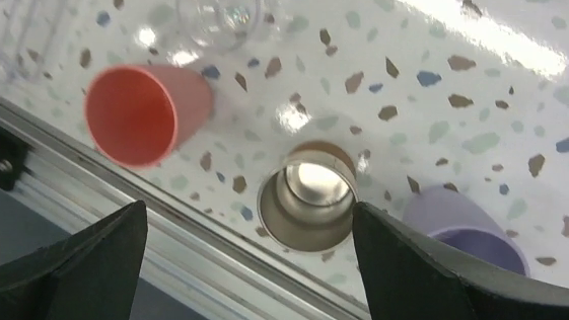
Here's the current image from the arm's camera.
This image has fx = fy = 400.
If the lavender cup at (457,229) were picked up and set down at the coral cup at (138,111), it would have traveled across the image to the left.
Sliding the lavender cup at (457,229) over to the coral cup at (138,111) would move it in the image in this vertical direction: up.
